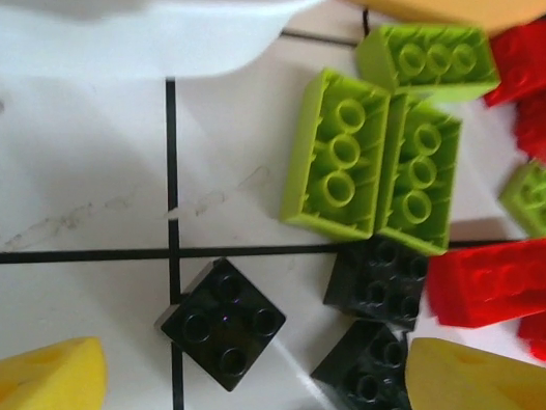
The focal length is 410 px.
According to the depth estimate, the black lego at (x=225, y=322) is five inches from the camera.
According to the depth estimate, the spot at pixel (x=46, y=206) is five inches from the camera.
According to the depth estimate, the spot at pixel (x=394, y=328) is seven inches from the camera.
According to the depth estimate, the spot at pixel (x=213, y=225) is six inches from the camera.
